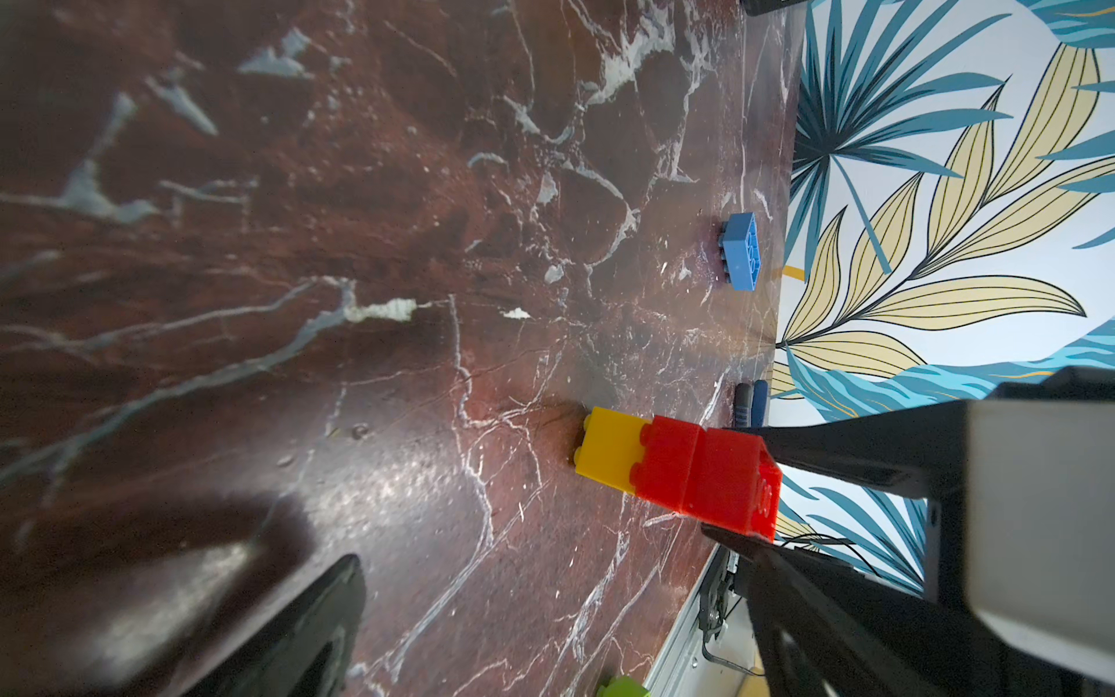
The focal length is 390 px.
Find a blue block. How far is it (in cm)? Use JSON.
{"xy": [741, 236], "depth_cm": 33.6}
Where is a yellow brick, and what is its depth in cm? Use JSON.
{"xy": [610, 451], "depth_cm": 17.6}
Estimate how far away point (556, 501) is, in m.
0.189
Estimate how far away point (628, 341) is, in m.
0.231
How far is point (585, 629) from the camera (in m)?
0.226
